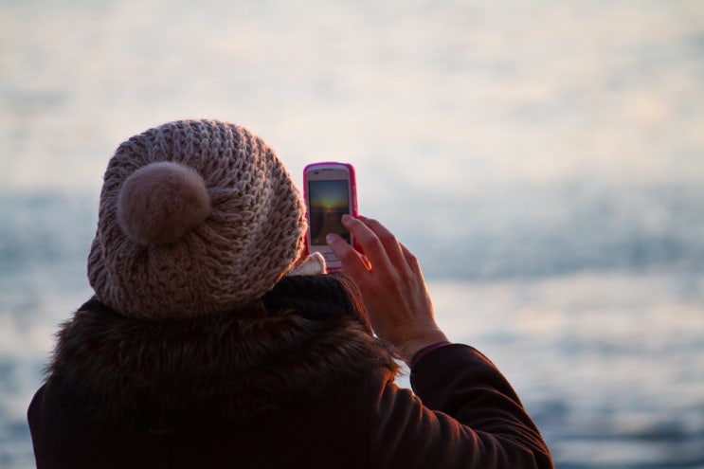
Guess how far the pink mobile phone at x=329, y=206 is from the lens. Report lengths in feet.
6
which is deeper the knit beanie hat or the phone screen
phone screen
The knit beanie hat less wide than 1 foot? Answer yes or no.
Yes
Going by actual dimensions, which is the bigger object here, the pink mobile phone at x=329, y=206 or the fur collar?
fur collar
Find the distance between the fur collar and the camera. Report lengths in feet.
4
